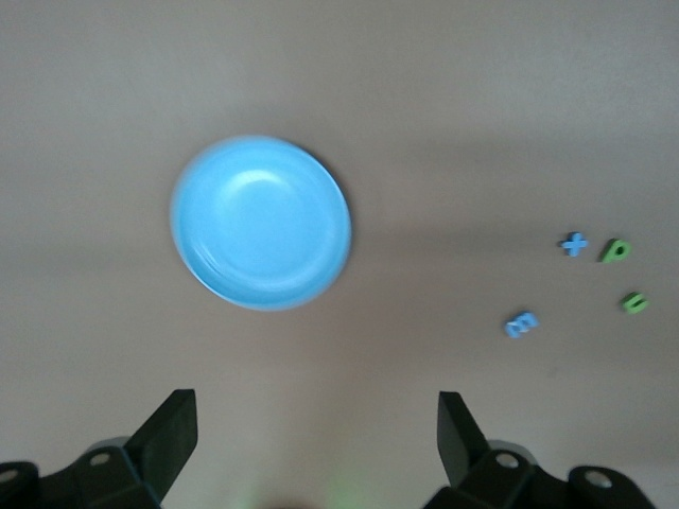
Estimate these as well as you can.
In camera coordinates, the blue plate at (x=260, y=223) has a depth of 487 mm.
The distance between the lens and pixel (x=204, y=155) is 465 mm.
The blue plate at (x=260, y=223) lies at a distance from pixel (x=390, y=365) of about 259 mm.
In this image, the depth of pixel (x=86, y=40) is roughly 424 mm.
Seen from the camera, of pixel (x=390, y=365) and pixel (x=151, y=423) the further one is pixel (x=390, y=365).
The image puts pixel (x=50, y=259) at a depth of 502 mm.
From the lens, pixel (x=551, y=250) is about 512 mm away.
